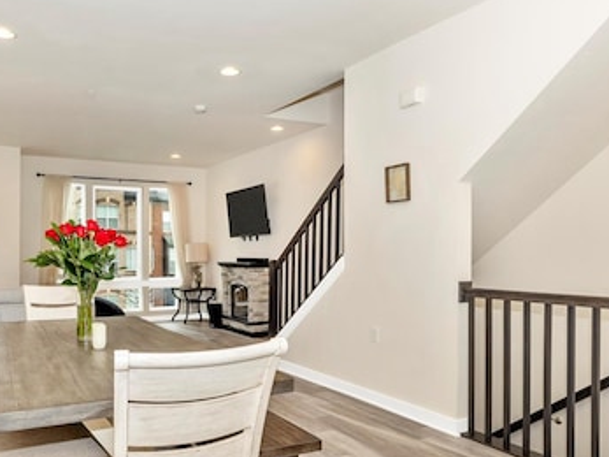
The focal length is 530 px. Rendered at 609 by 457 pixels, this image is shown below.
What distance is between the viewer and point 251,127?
640 centimetres

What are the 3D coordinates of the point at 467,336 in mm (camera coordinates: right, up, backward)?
(1009, -702, -3489)

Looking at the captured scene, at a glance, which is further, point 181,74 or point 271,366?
point 181,74

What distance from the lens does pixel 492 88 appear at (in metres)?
3.36

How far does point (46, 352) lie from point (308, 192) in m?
5.06

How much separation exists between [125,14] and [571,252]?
3542mm

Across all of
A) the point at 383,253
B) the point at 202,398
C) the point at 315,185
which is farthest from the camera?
the point at 315,185

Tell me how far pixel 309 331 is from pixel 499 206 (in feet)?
6.11

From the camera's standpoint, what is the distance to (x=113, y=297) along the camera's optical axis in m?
8.23

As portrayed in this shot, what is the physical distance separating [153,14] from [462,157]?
6.89 ft

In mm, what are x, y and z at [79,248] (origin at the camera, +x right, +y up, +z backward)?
(-954, -86, -2104)

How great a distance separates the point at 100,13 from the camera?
3.17 metres

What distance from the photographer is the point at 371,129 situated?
417cm

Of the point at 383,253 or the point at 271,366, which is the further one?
the point at 383,253

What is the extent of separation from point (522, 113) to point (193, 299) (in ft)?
20.6

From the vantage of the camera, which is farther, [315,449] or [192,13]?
[192,13]

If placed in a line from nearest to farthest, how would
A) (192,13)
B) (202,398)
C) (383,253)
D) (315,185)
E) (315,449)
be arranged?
(202,398) → (315,449) → (192,13) → (383,253) → (315,185)

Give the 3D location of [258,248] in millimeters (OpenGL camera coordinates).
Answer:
(-710, -315, -7677)

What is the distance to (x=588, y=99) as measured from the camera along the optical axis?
11.1 feet

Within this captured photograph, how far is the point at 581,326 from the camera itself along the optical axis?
4306 millimetres

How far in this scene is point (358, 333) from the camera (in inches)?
166

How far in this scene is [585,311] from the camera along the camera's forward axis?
4.23 m

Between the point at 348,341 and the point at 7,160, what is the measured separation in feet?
17.4
